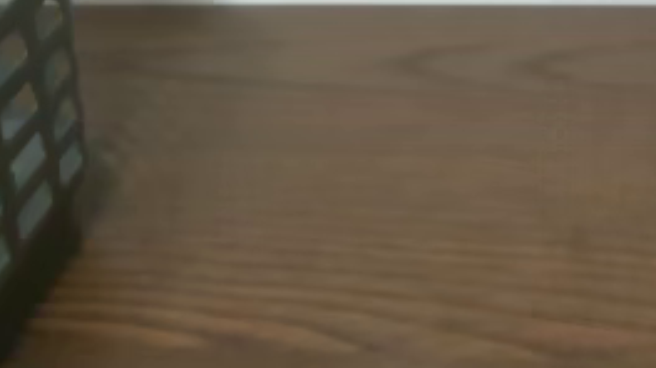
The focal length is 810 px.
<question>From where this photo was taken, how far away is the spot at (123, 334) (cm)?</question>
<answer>Approx. 34.6 centimetres</answer>
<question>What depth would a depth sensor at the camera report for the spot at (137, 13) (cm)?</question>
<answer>Approx. 62.9 centimetres</answer>
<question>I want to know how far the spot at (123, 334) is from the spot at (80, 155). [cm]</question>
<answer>Approx. 8.3 centimetres</answer>
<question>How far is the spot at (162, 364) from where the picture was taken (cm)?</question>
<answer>Approx. 33.1 centimetres</answer>
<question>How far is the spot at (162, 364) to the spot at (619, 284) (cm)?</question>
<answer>Approx. 19.5 centimetres</answer>
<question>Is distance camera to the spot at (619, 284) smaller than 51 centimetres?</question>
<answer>Yes</answer>
